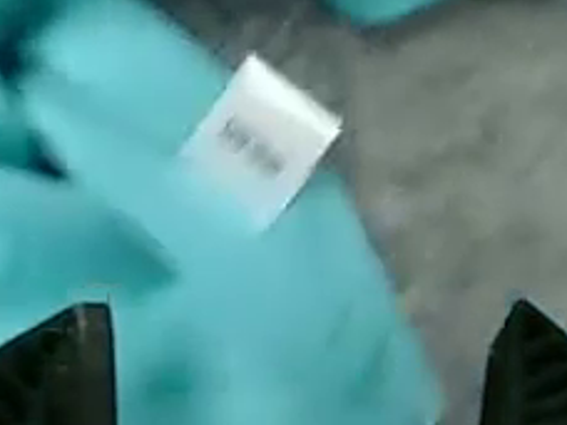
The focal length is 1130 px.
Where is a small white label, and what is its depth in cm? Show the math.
Location: (254, 147)
Edge pixels: (212, 108), (309, 181)
Apparent size = √((309 - 212)² + (181 - 108)²) = 121 px
Real size ≈ 1.7 cm
Depth = focal length · real size / apparent size = 1130 · 1.7 / 121 = 15.9 cm
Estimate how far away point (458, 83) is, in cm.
17.0
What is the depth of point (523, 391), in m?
0.11
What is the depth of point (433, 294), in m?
0.18
